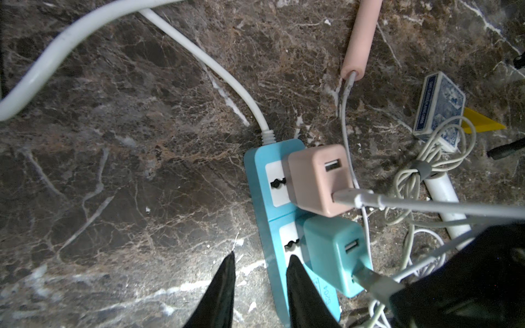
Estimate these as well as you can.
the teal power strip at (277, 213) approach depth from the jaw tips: 0.05 meters
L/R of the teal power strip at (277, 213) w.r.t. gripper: Right
